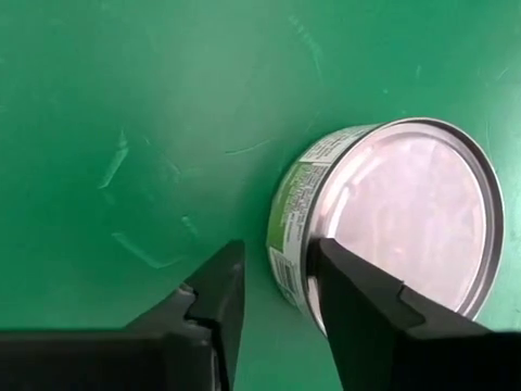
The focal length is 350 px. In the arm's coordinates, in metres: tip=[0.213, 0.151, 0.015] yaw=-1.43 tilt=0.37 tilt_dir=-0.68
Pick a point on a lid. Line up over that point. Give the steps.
Lid: at (340, 235)
Where the gripper would land: (286, 255)
Error right in the image ≈ 0.012 m
Error up in the image ≈ 0.008 m
Image right, in the arm's axes = (cos(yaw), sin(yaw)) = (cos(-1.43), sin(-1.43)) = (0.140, -0.990)
Image up, in the arm's axes = (-sin(yaw), cos(yaw)) = (0.990, 0.140)
Move = error right × image right + error up × image up = 0.012 × (0.140, -0.990) + 0.008 × (0.990, 0.140) = (0.010, -0.011) m
New position = tip + move = (0.213, 0.151) + (0.010, -0.011) = (0.223, 0.140) m
Distance to move = √(0.010² + (-0.011)²) = 0.015 m
Already lined up (within 0.02 m)? 0.015 < 0.02, so yes
